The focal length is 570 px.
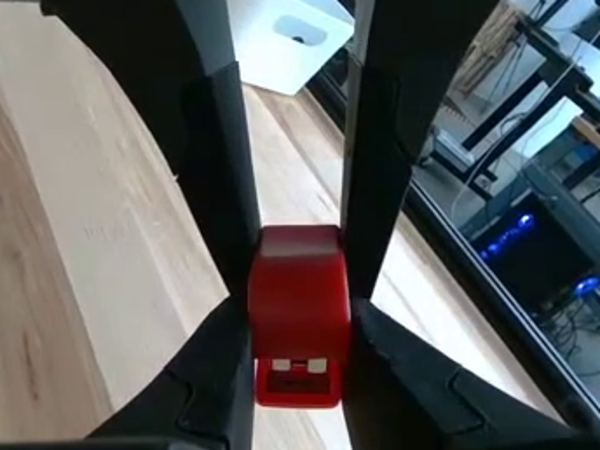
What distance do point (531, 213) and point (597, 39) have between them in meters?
1.122

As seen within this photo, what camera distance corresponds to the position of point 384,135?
9.8cm

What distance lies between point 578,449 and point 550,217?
2874mm

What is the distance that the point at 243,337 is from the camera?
0.284 feet

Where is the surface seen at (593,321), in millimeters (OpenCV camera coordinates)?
(1414, 469, 2869)

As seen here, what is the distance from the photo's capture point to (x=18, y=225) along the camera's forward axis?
0.700ft

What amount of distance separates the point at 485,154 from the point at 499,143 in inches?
4.58

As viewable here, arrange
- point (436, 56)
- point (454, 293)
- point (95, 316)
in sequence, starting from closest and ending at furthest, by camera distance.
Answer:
point (436, 56)
point (95, 316)
point (454, 293)

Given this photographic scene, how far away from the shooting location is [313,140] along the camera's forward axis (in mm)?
468

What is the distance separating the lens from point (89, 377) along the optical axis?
0.188 m

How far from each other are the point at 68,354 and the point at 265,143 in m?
0.250

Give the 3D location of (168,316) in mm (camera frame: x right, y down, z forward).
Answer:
(-55, 38, 232)

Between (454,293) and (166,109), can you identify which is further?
(454,293)

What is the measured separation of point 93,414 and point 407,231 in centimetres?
32.1

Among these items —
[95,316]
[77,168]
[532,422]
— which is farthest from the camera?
[77,168]

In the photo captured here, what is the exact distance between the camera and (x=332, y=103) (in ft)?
1.766

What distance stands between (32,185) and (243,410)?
19.4cm

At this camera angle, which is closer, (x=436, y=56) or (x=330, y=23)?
(x=436, y=56)

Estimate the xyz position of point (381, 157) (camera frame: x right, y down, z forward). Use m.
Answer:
(0.014, -0.012, 0.100)

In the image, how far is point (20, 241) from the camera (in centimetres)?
20.8

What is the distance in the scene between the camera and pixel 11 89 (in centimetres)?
26.8

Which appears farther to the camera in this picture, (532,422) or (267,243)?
(267,243)

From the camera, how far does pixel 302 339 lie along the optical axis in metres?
0.096
